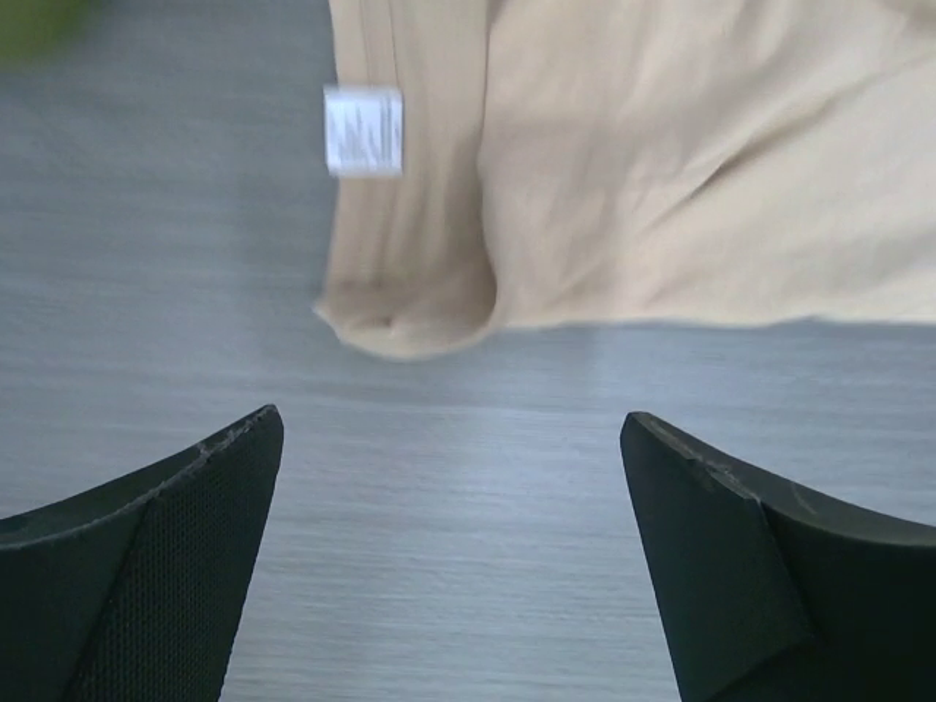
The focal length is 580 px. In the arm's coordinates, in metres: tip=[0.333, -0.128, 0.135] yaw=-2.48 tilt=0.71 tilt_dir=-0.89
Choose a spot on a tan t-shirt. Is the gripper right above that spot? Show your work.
Tan t-shirt: at (660, 176)
Going straight down, the gripper lands at: (461, 351)
Error right in the picture ≈ 0.086 m
Error up in the picture ≈ 0.078 m
Picture right, in the arm's axes = (cos(yaw), sin(yaw)) = (cos(-2.48), sin(-2.48)) = (-0.789, -0.614)
Picture up, in the arm's axes = (-sin(yaw), cos(yaw)) = (0.614, -0.789)
Move = error right × picture right + error up × picture up = 0.086 × (-0.789, -0.614) + 0.078 × (0.614, -0.789) = (-0.020, -0.114) m
Goal = tip + move = (0.333, -0.128) + (-0.020, -0.114) = (0.313, -0.242) m
Distance to move = √((-0.020)² + (-0.114)²) = 0.116 m
Lined up (within 0.02 m)? 0.116 ≥ 0.02, so no
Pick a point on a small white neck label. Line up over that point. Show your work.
Small white neck label: at (363, 129)
Going straight down, the gripper lands at: (461, 351)
Error right in the picture ≈ -0.043 m
Error up in the picture ≈ 0.098 m
Picture right, in the arm's axes = (cos(yaw), sin(yaw)) = (cos(-2.48), sin(-2.48)) = (-0.789, -0.614)
Picture up, in the arm's axes = (-sin(yaw), cos(yaw)) = (0.614, -0.789)
Move = error right × picture right + error up × picture up = -0.043 × (-0.789, -0.614) + 0.098 × (0.614, -0.789) = (0.094, -0.051) m
Goal = tip + move = (0.333, -0.128) + (0.094, -0.051) = (0.427, -0.179) m
Distance to move = √(0.094² + (-0.051)²) = 0.107 m
Lined up already (within 0.02 m)? 0.107 ≥ 0.02, so no
